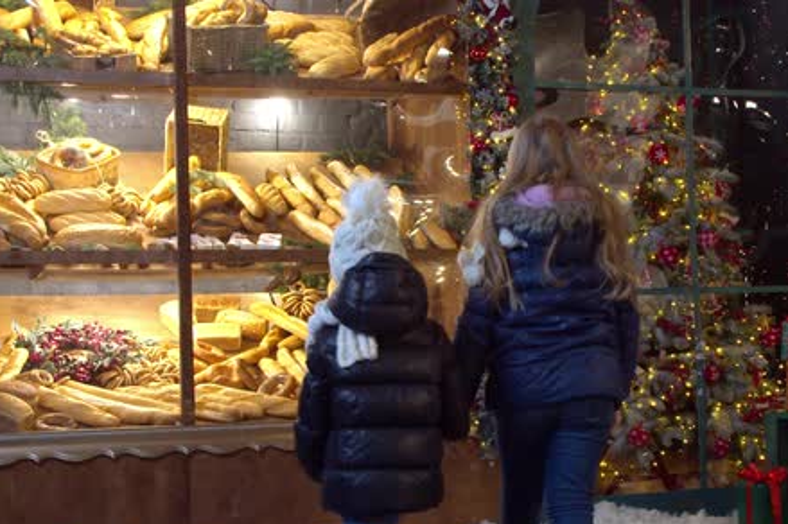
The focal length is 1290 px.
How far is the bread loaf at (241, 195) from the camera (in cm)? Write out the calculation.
Edge pixels: (220, 171), (263, 217)
Real size ≈ 27.4 cm
Size in pixels = √((263 − 220)² + (217 − 171)²) = 63 px
Depth = focal length × real size / size in pixels = 1290 × 27.4 / 63 = 561.0 cm
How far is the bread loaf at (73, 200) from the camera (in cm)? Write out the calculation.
Edge pixels: (33, 204), (112, 197)
Real size ≈ 32.6 cm
Size in pixels = √((112 − 33)² + (204 − 197)²) = 79 px
Depth = focal length × real size / size in pixels = 1290 × 32.6 / 79 = 532.3 cm
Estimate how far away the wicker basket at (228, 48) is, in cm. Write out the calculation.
Edge pixels: (188, 44), (268, 43)
Real size ≈ 34.2 cm
Size in pixels = √((268 − 188)² + (44 − 43)²) = 80 px
Depth = focal length × real size / size in pixels = 1290 × 34.2 / 80 = 551.5 cm
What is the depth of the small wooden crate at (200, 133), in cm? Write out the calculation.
Edge pixels: (164, 137), (228, 137)
Real size ≈ 27.6 cm
Size in pixels = 228 − 164 = 64 px
Depth = focal length × real size / size in pixels = 1290 × 27.6 / 64 = 556.3 cm
